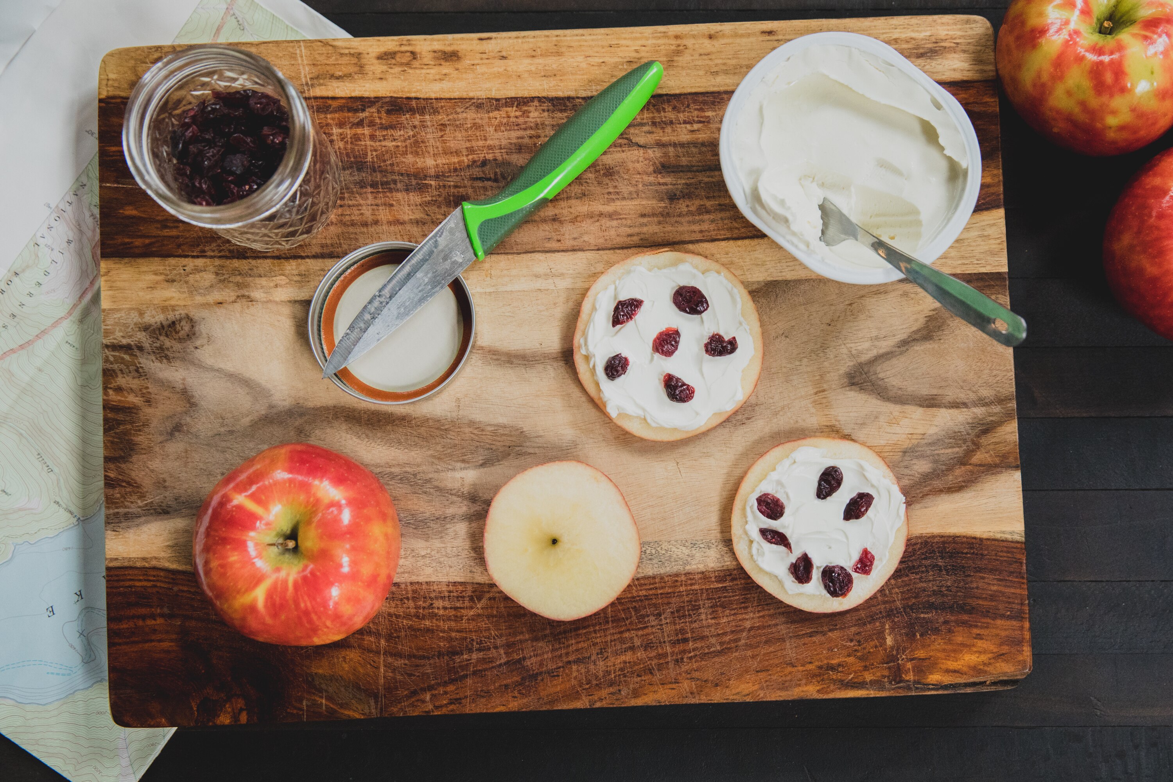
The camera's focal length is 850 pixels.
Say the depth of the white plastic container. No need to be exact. Approx. 36 cm.
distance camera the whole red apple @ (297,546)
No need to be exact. Approx. 35 cm.
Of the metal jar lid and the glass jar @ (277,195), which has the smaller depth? The glass jar.
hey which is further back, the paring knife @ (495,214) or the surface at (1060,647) The surface at (1060,647).
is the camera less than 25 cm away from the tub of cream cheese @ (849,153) No.
